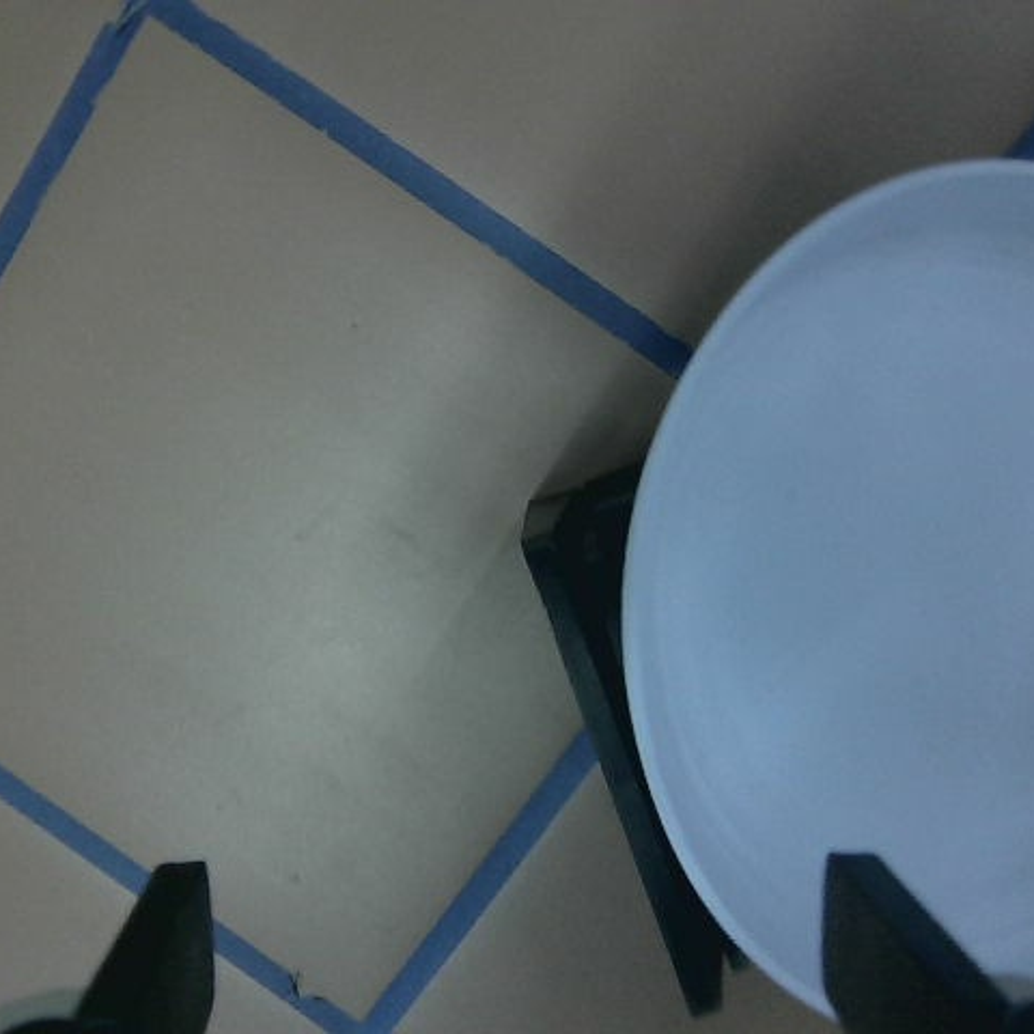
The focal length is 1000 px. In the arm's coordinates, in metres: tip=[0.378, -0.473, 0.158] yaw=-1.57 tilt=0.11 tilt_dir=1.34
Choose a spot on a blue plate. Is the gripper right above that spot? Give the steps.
Blue plate: pixel (901, 582)
Going straight down, the gripper lands at: (528, 659)
Gap right in the picture: about 0.104 m
Gap up in the picture: about 0.028 m
Picture right, in the arm's axes = (cos(yaw), sin(yaw)) = (cos(-1.57), sin(-1.57)) = (0.001, -1.000)
Picture up, in the arm's axes = (-sin(yaw), cos(yaw)) = (1.000, 0.001)
Move = gap right * picture right + gap up * picture up = 0.104 * (0.001, -1.000) + 0.028 * (1.000, 0.001) = (0.028, -0.104) m
Goal = tip + move = (0.378, -0.473) + (0.028, -0.104) = (0.406, -0.577) m
Length of the move = sqrt(0.028^2 + (-0.104)^2) = 0.108 m
Lined up (within 0.02 m)? 0.108 >= 0.02, so no
